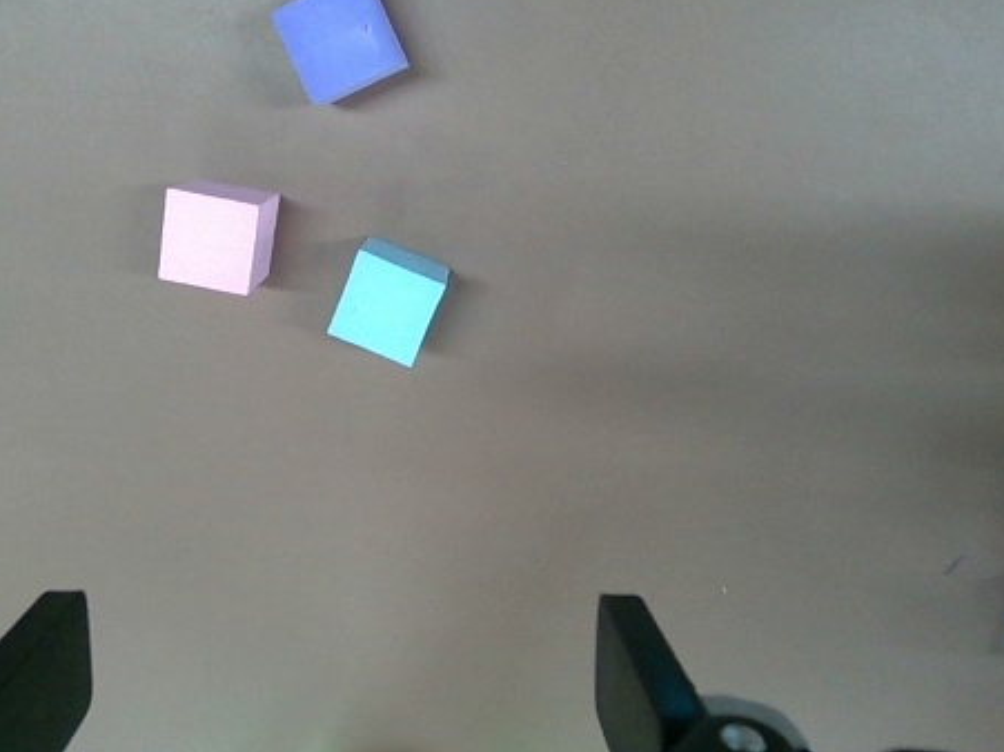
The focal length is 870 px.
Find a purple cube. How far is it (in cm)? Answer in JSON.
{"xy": [341, 36], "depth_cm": 51.6}
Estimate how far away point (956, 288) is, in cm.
57.3
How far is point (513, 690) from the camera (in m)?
0.683
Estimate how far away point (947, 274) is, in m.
0.572
